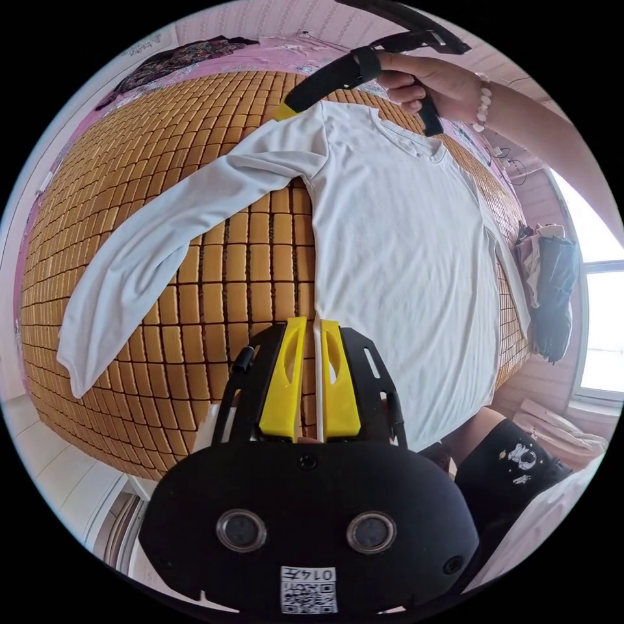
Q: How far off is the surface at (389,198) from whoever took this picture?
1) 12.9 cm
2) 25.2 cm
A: 2)
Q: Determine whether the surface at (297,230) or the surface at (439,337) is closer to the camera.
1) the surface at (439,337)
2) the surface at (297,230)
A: 2)
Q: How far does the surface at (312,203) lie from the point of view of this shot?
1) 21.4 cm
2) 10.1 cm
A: 1)
